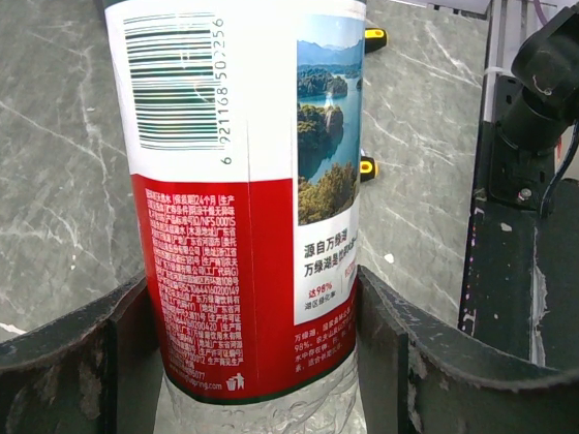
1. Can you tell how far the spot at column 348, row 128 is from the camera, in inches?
About 3.9 in.
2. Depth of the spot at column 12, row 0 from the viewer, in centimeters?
About 63.2 cm.
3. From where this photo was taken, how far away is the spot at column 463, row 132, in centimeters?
About 53.2 cm.
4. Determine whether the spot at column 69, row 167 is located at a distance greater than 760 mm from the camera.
Nope.
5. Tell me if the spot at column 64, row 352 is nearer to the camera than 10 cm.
Yep.
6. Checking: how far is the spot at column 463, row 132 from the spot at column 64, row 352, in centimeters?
About 53.4 cm.
